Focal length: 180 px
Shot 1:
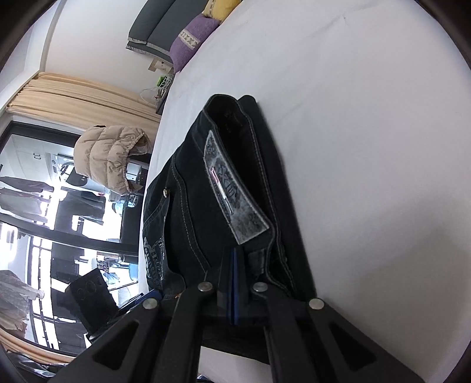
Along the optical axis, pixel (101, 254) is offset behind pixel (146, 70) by 0.54 m.
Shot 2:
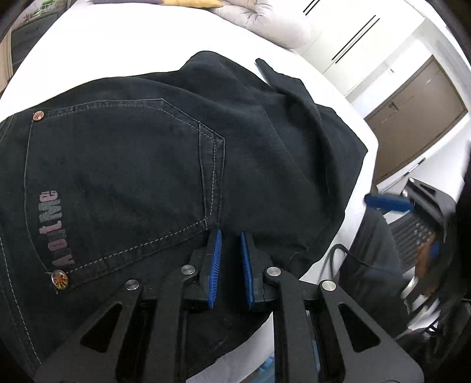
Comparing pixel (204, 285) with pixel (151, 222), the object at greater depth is pixel (151, 222).
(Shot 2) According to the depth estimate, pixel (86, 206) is 0.09 m from the camera.
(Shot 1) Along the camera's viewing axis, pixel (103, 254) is 2.06 m out.
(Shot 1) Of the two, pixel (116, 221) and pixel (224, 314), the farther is pixel (116, 221).
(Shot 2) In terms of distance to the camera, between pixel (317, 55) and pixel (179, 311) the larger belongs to pixel (317, 55).
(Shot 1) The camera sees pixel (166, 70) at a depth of 1.62 m.
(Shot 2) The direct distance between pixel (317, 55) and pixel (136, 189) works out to 2.93 m.
